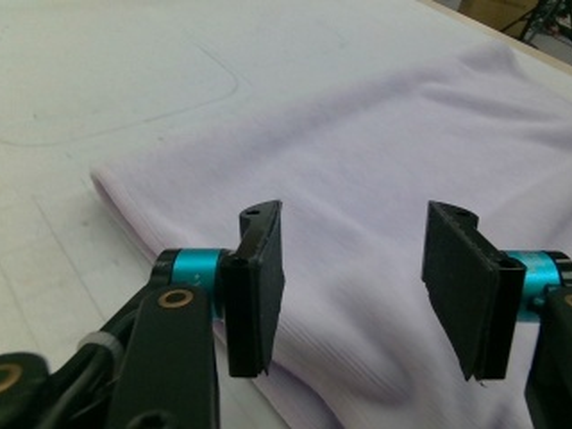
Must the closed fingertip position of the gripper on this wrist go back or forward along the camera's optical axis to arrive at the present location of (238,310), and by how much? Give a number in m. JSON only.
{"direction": "back", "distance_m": 0.036}

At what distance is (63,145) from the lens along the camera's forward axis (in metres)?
0.196

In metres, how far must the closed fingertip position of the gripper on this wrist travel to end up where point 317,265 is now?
0.053

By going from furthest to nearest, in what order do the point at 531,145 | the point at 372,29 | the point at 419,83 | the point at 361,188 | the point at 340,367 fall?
the point at 372,29
the point at 419,83
the point at 531,145
the point at 361,188
the point at 340,367

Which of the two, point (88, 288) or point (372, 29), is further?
point (372, 29)

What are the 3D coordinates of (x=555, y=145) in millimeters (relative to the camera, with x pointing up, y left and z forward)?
(50, -195, 265)

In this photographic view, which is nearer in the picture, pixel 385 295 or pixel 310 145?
pixel 385 295

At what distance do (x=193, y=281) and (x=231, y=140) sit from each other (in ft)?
0.454

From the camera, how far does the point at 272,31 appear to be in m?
0.337

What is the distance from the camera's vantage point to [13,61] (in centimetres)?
24.2

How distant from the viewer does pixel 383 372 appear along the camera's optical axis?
4.27 inches

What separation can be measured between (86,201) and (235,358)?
0.128 metres

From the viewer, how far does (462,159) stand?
0.779 feet

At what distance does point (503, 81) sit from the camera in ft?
1.088

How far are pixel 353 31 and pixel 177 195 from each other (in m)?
0.282

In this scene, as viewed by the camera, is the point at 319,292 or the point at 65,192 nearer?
the point at 319,292

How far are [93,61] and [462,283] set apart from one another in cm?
26.3

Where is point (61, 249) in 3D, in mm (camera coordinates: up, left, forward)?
(-13, 86, 156)

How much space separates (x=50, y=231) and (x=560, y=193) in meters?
0.262

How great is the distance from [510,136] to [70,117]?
0.919ft

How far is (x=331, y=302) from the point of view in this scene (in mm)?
134

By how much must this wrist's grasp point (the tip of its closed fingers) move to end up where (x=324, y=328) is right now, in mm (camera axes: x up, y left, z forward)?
(-28, 7, 6)

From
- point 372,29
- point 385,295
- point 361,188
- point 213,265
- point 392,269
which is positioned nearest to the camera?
point 213,265

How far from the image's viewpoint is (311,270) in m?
0.158

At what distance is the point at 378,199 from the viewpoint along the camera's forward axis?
0.200m

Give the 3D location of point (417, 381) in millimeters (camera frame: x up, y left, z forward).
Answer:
(-48, -38, 108)

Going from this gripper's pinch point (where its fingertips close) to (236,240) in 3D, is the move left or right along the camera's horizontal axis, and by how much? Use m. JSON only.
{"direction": "left", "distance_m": 0.040}
